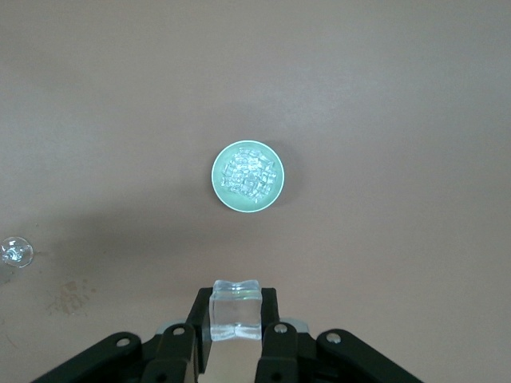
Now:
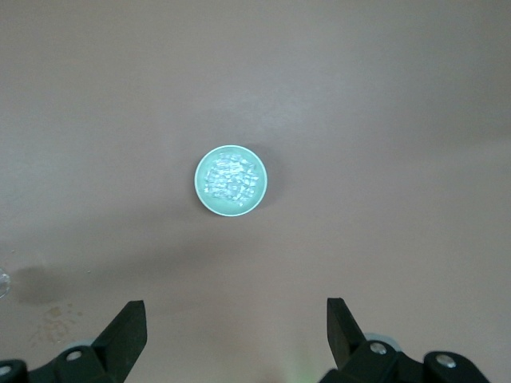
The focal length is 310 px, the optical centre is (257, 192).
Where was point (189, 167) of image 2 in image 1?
[208, 158]
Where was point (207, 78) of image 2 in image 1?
[234, 70]
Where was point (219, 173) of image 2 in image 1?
[237, 168]
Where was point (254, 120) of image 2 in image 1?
[277, 116]
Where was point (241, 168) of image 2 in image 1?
[259, 165]
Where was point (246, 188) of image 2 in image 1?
[262, 185]
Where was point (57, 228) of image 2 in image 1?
[78, 207]
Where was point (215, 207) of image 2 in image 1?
[229, 202]
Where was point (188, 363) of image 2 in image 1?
hidden
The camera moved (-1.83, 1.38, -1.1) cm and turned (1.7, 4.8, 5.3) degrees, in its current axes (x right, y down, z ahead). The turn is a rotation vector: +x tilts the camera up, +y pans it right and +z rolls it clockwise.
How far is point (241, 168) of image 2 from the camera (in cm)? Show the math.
Match in image 1: (259, 165)
Lens distortion: small
With the camera's turn undone = (259, 165) rotated by (-1.7, -4.8, -5.3) degrees = (231, 175)
Parallax in x = 231 − 241 = -10 px
Pixels from centre = 231 − 257 = -26 px
Depth = (focal length × move right − pixels from centre × move ahead) ÷ parallax = (310 × (-1.83) − (-26) × (-1.1)) ÷ (-10) = (-567.3 − 28.6) ÷ (-10) = -595.9 ÷ (-10) = 59.6 cm
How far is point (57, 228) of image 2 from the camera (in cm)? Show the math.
Match in image 1: (78, 207)
Lens distortion: small
With the camera's turn undone = (78, 207) rotated by (-1.7, -4.8, -5.3) degrees = (44, 236)
Parallax in x = 44 − 57 = -13 px
Pixels from centre = 44 − 257 = -213 px
Depth = (focal length × move right − pixels from centre × move ahead) ÷ parallax = (310 × (-1.83) − (-213) × (-1.1)) ÷ (-13) = (-567.3 − 234.3) ÷ (-13) = -801.6 ÷ (-13) = 61.7 cm
